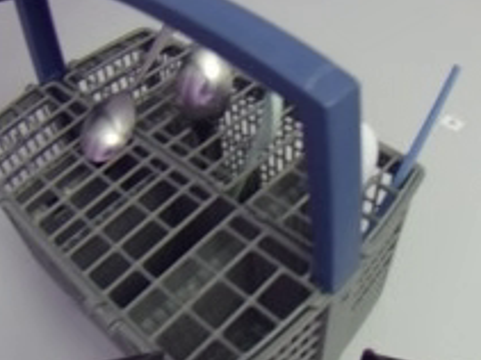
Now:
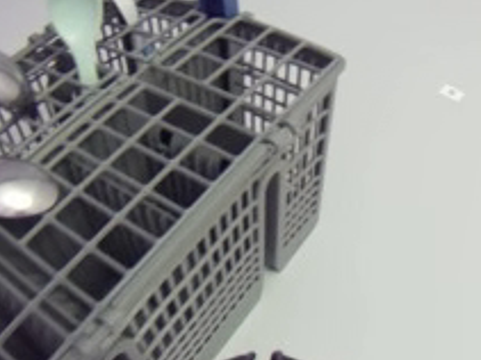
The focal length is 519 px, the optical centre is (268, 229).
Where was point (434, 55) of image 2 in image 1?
[439, 85]
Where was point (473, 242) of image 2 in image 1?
[456, 263]
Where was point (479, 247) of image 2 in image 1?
[462, 267]
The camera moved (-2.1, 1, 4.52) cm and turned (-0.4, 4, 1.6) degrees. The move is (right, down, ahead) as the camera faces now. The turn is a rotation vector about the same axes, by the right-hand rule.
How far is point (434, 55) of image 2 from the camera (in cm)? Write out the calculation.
In image 1: (439, 85)
Lens distortion: too large to triangulate
Estimated depth: about 43.0 cm
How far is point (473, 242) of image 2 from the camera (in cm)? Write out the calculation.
In image 1: (456, 263)
Lens distortion: too large to triangulate
Estimated depth: about 30.9 cm
